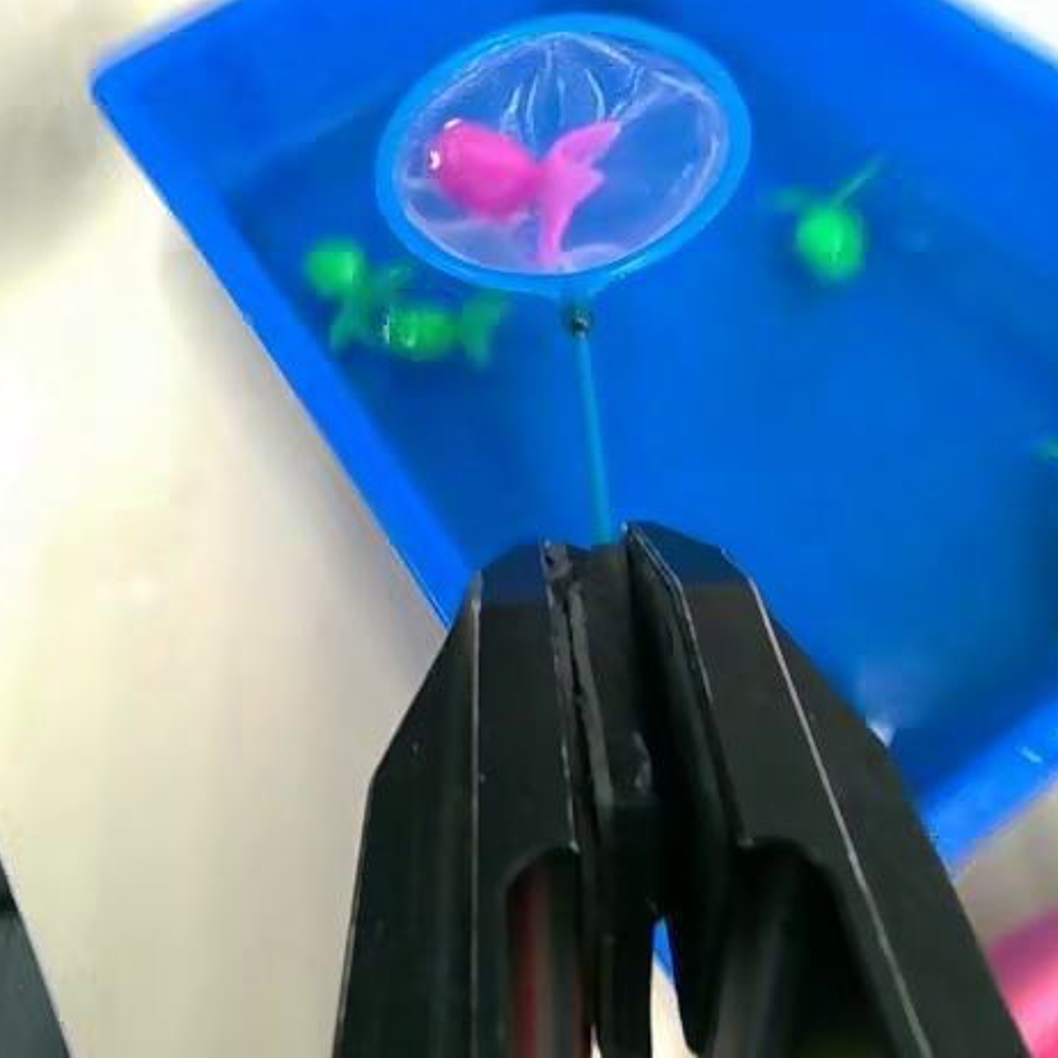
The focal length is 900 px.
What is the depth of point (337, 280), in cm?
25.6
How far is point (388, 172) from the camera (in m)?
0.20
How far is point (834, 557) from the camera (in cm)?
21.4
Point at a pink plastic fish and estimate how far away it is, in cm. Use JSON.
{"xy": [516, 172], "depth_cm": 18.2}
